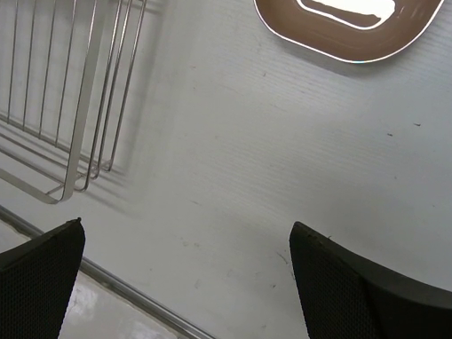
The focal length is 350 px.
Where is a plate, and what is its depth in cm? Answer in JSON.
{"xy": [352, 16], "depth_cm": 29.2}
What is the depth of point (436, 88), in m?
0.282
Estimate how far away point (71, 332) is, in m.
0.550
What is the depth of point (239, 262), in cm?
39.8
